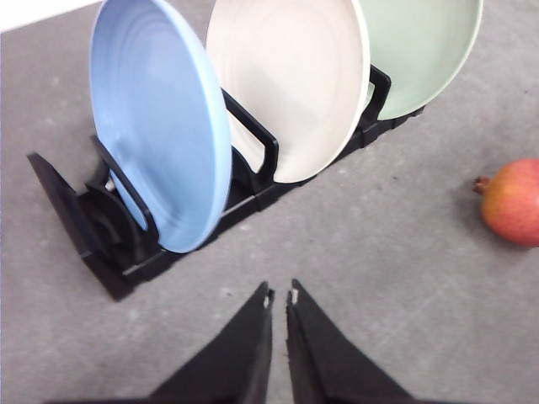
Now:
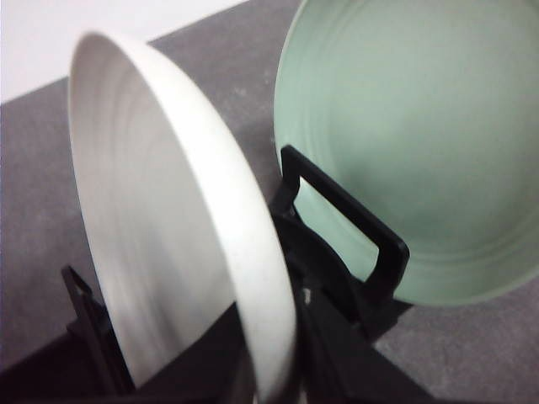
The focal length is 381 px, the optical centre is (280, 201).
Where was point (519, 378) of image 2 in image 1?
[437, 159]
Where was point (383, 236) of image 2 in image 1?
[378, 75]
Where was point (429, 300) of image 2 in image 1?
[397, 114]
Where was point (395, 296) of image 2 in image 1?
[380, 117]
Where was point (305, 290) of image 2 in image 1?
on the gripper
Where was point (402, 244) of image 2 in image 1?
[387, 78]
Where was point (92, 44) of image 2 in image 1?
out of view
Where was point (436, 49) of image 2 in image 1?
out of view
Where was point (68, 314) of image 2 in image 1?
hidden
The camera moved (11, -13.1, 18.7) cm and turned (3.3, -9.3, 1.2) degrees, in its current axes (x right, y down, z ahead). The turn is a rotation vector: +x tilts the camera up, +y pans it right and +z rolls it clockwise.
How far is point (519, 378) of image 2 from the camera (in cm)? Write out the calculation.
In image 1: (437, 159)
Lens distortion: small
With the camera's turn undone = (437, 159) rotated by (-3.3, 9.3, -1.2) degrees = (513, 174)
Shift in y = 174 - 378 = -204 px
Pixels from centre = 174 - 201 = -27 px
Depth = (focal length · move down - pixels from centre · move ahead) / shift = (381 · (-13.1) - (-27) · 18.7) / (-204) = (-4991.1 - (-504.9)) / (-204) = -4486.2 / (-204) = 22.0 cm
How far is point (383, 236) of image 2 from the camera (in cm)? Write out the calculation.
In image 1: (378, 75)
Lens distortion: small
With the camera's turn undone = (378, 75) rotated by (-3.3, 9.3, -1.2) degrees = (442, 90)
Shift in y = 90 - 236 = -146 px
Pixels from centre = 90 - 201 = -111 px
Depth = (focal length · move down - pixels from centre · move ahead) / shift = (381 · (-13.1) - (-111) · 18.7) / (-146) = (-4991.1 - (-2075.7)) / (-146) = -2915.4 / (-146) = 20.0 cm
